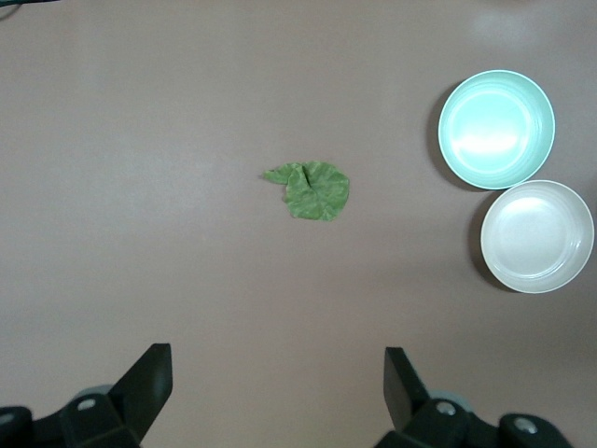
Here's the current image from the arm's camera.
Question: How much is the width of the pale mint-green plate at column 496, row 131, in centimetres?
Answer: 19.8 cm

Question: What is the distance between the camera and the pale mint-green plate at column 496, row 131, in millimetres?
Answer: 626 mm

